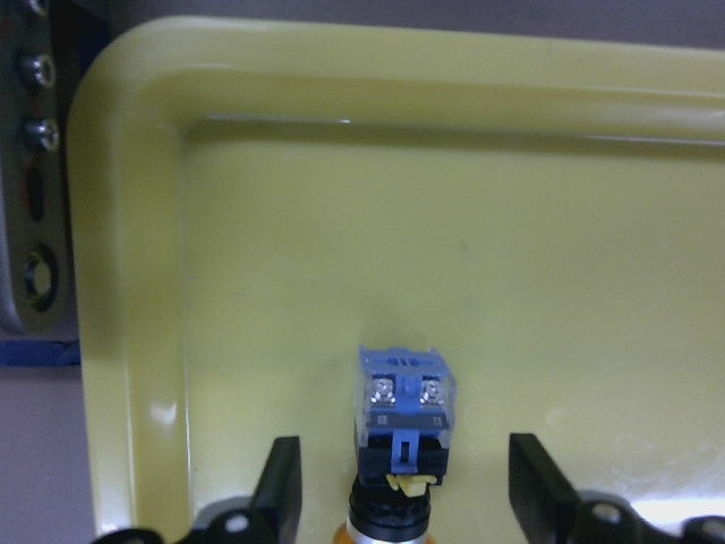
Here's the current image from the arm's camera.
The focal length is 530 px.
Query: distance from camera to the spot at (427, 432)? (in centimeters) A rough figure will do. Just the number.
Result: 16
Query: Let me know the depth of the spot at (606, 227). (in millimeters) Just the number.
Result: 196
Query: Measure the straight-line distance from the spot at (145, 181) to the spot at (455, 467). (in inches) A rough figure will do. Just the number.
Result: 6
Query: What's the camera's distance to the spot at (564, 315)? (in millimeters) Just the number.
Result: 202
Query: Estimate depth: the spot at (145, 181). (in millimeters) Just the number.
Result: 164
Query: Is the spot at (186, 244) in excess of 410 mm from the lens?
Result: No.
